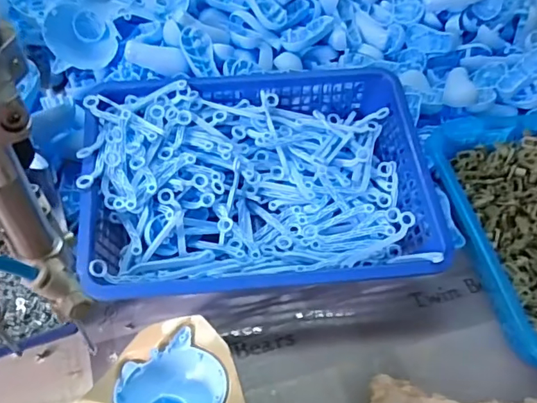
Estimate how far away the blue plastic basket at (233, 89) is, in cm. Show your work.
Endpoints: (76, 267), (455, 238)
True size ≈ 34.0 cm
Apparent size = √((455 - 76)² + (267 - 238)²) = 380 px
Focal length ≈ 500 px
Depth = focal length × true size / apparent size = 500 × 34.0 / 380 = 44.7 cm
